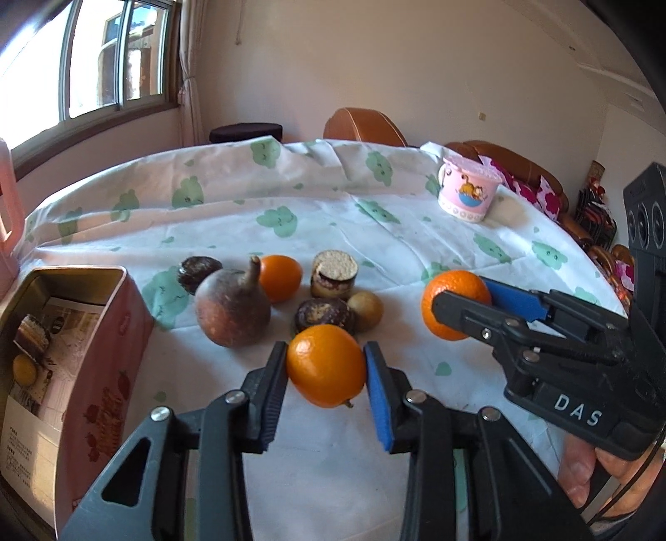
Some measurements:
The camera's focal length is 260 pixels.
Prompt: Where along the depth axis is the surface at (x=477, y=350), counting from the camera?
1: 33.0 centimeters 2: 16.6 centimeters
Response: 2

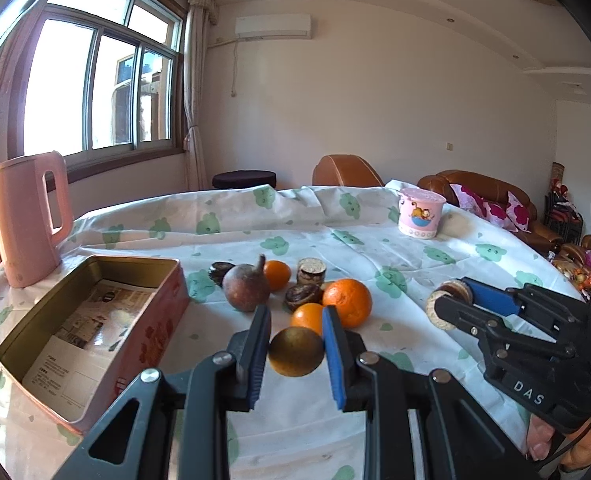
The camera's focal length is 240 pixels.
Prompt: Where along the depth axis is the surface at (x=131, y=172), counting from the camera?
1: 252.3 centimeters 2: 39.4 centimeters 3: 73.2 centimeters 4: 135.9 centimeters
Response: 4

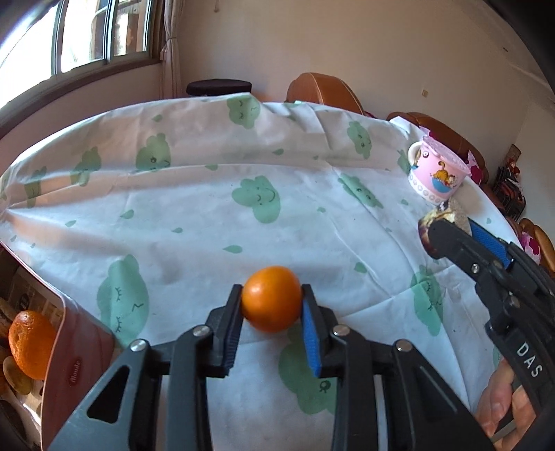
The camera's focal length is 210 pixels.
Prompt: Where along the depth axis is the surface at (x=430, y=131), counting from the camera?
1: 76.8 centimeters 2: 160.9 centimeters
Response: 2

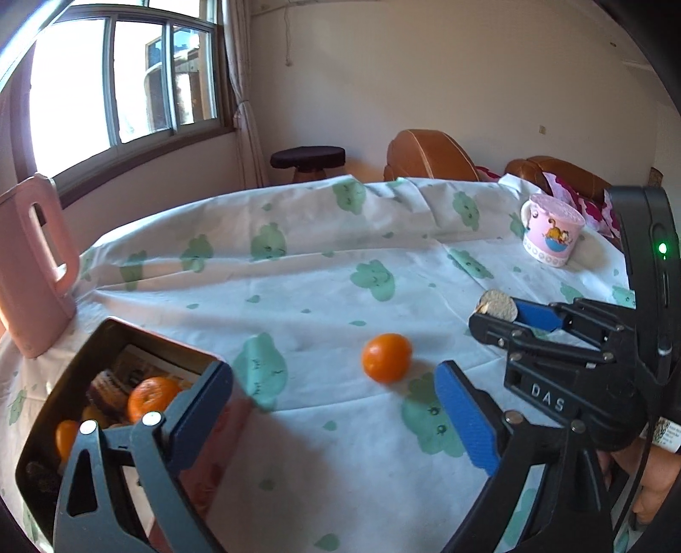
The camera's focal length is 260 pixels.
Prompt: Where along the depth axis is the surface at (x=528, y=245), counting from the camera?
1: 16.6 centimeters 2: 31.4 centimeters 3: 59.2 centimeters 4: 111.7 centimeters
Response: 2

